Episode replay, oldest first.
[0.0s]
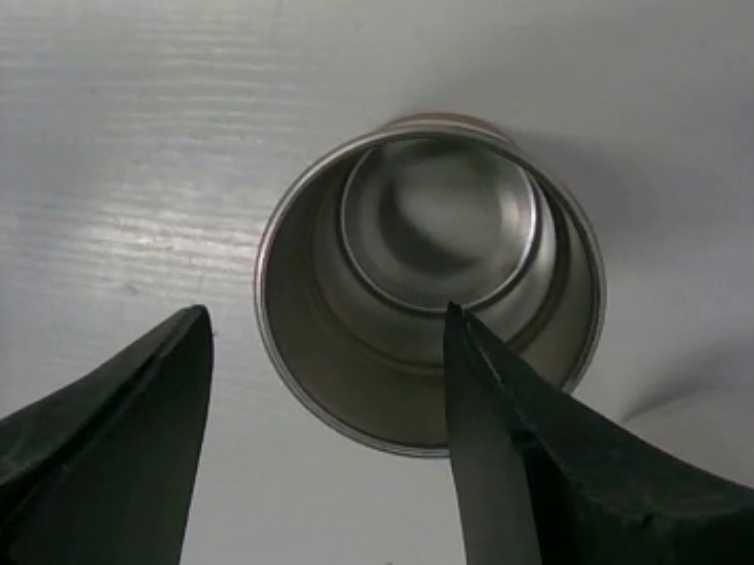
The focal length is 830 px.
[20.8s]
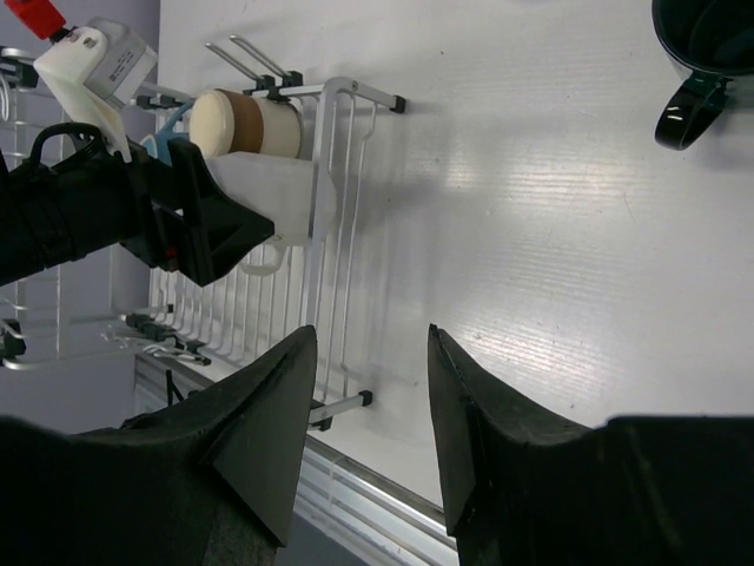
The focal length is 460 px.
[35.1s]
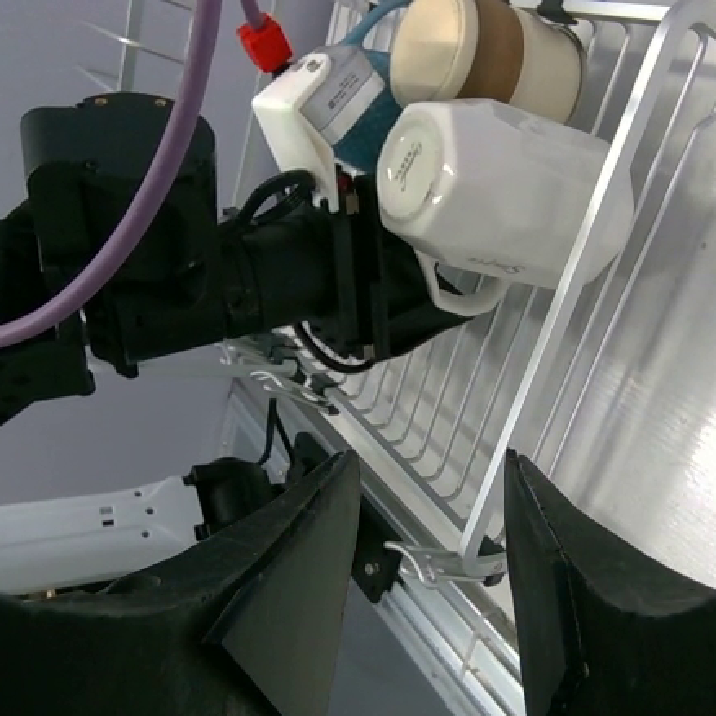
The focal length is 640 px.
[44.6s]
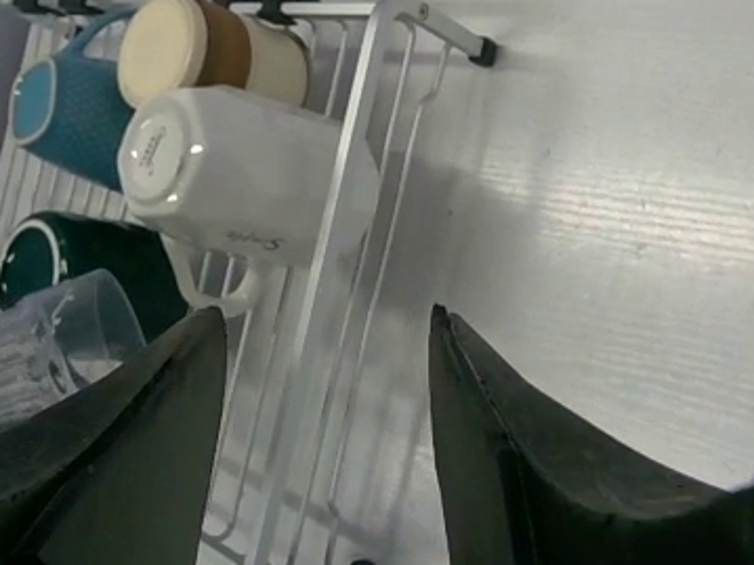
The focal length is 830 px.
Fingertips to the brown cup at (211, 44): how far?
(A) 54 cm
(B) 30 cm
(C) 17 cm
(B)

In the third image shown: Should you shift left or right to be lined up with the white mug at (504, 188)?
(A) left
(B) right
(B)

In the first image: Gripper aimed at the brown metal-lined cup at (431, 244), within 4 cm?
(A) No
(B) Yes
(A)

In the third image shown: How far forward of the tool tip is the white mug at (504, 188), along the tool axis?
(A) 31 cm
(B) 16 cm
(B)

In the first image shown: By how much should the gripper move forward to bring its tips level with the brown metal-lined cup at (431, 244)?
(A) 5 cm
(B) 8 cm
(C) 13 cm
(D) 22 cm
(B)

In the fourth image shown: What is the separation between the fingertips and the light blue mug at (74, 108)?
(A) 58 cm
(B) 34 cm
(B)

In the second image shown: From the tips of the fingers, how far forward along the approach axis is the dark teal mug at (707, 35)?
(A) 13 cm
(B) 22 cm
(B)

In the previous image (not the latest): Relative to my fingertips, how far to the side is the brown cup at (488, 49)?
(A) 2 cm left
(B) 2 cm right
(B)

